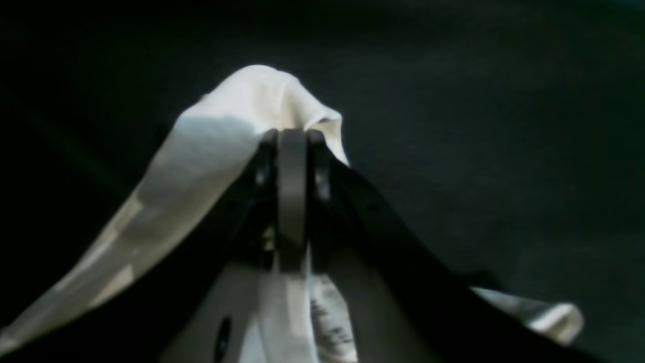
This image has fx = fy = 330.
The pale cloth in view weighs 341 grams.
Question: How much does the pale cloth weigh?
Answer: The pale cloth weighs 341 grams.

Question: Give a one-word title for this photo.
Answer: Fabric

Question: Any idea how far the point @ <226, 138> is from the surface at <546, 37>?
Answer: About 6.5 inches.

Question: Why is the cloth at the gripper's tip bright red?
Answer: It isn't red; it's white.

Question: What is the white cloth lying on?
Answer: A dark surface

